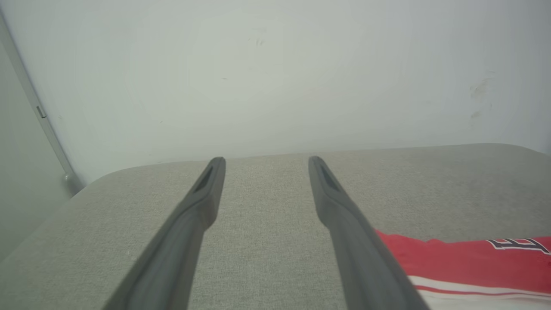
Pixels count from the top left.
Checking: how far is the spot at pixel (489, 90) from my camera right now? Use a full sentence.
Answer: The photo places the spot at pixel (489, 90) at a depth of 68.6 cm.
How distant is the spot at pixel (92, 33) from the spot at pixel (69, 155)? Use a full sentence.
Answer: The distance from the spot at pixel (69, 155) to the spot at pixel (92, 33) is 42.0 cm.
How far is the spot at pixel (151, 214) located from the spot at pixel (191, 204)? Use a full sentence.
Answer: The distance from the spot at pixel (151, 214) to the spot at pixel (191, 204) is 30.8 cm.
how far apart the spot at pixel (260, 76) and the spot at pixel (489, 90)
Use a full sentence.
Answer: From the spot at pixel (260, 76) to the spot at pixel (489, 90) it is 77.6 cm.
Compared with the spot at pixel (346, 206), is the spot at pixel (151, 214) closer to the camera?
Answer: No.
